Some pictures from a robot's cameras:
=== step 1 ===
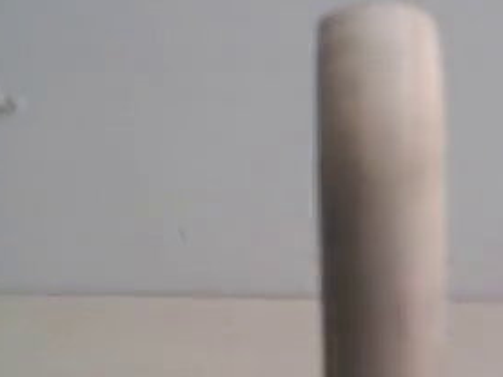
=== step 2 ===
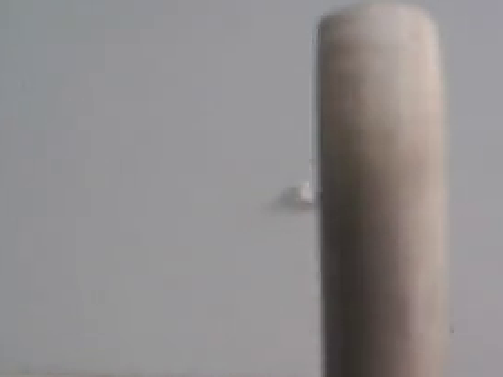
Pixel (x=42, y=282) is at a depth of 54.8 cm.
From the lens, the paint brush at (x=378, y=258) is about 7.0 cm away.
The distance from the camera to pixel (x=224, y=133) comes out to 49.0 cm.
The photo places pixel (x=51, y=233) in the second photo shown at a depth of 53.4 cm.
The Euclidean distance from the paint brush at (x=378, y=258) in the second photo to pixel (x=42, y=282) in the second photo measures 49.8 cm.
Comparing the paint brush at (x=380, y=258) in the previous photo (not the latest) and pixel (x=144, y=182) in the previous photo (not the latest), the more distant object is pixel (x=144, y=182) in the previous photo (not the latest).
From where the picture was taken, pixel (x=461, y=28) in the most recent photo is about 44.4 cm away.
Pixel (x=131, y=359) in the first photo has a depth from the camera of 50.4 cm.
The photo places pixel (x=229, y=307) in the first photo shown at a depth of 53.5 cm.
